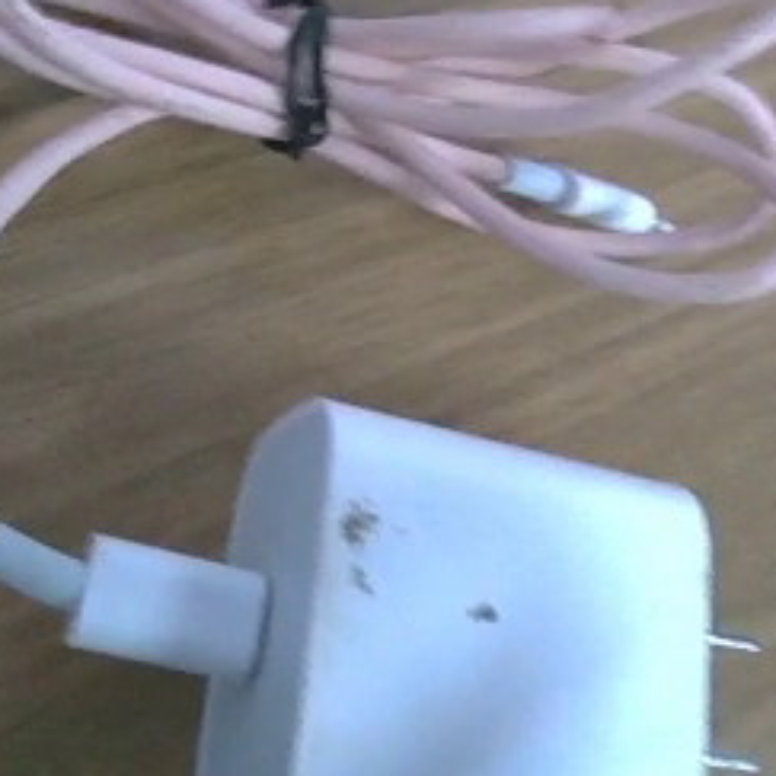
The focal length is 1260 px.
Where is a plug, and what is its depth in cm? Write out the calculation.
Pixel: (445, 637)
Edge pixels: (73, 622), (707, 667)
Size in pixels = sqrt((707 - 73)^2 + (667 - 622)^2) = 636 px
True size ≈ 5.9 cm
Depth = focal length * true size / size in pixels = 1260 * 5.9 / 636 = 11.7 cm
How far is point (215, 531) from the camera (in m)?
0.132
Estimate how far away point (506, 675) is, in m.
0.112
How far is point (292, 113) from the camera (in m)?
0.132
